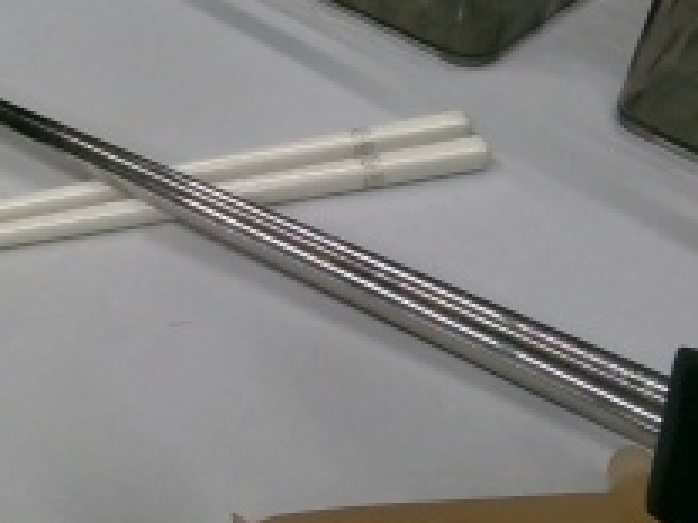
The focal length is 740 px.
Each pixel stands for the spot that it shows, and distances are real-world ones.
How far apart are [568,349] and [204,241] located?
91mm

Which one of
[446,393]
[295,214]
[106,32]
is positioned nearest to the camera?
[446,393]

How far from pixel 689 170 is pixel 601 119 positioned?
2.7cm

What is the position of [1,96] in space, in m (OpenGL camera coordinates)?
(-0.114, 0.055, -0.231)

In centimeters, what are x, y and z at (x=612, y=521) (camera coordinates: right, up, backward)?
(4.6, -4.6, -13.5)

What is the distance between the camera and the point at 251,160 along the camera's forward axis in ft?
0.67

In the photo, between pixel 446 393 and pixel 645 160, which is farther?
pixel 645 160

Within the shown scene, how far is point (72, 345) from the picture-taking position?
0.539 ft

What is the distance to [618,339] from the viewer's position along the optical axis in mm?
170

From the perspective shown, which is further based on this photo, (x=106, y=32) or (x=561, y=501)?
(x=106, y=32)

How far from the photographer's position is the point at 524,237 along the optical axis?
19.0 cm

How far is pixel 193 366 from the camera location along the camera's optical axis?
161 mm

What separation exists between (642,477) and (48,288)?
0.14 m

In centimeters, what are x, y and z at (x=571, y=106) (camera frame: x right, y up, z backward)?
(6.2, 4.4, -22.6)

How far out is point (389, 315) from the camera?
0.572 ft

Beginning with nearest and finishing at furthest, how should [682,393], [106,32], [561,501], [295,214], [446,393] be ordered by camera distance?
[682,393]
[561,501]
[446,393]
[295,214]
[106,32]

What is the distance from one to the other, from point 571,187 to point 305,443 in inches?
4.00

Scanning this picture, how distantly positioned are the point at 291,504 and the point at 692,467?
0.248 feet

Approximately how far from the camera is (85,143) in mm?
204

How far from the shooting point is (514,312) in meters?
0.17

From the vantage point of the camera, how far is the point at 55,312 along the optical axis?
171mm

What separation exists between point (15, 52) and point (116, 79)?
45 mm

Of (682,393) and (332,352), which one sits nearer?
(682,393)
